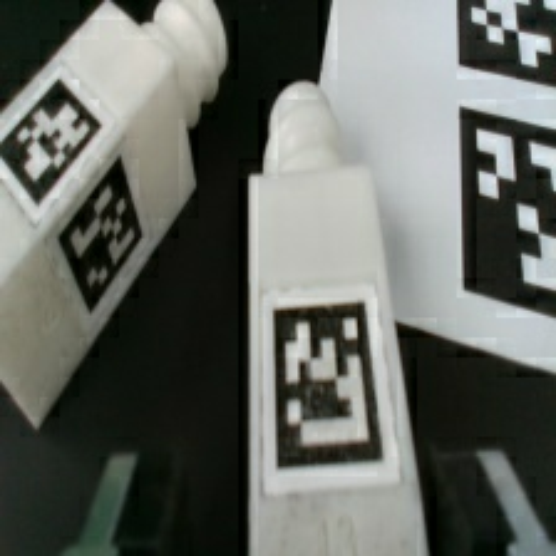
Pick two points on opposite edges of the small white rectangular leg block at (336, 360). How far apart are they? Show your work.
Physical size ≈ 3.0 cm
Edges: (253, 362), (399, 360)
Size in the image = √((399 - 253)² + (362 - 360)²) = 146 px
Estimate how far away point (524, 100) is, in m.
0.15
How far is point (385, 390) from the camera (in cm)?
7.7
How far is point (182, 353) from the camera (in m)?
0.12
